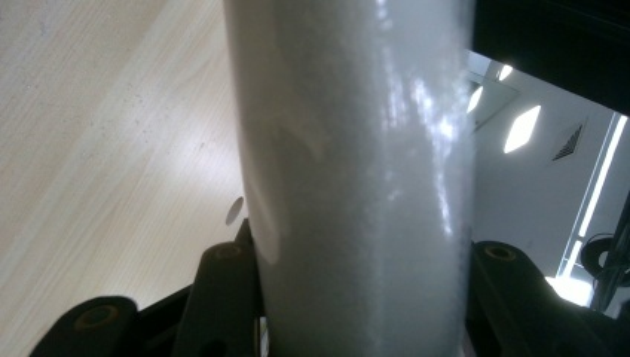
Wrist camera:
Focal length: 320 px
distance from camera to the surface at (x=186, y=142), in inches? 11.8 in.
Let me know whether the surface at (x=314, y=278) is farther from the camera than 1.4 in. (yes/no) Yes.
From the camera's point of view, is the surface at (x=189, y=271) more than 30 in away? (yes/no) No.
Camera-to-surface at (x=28, y=201) range, in inches? 6.9 in.
What's the distance to the surface at (x=498, y=109) from the camera position, in inches? 104.4 in.
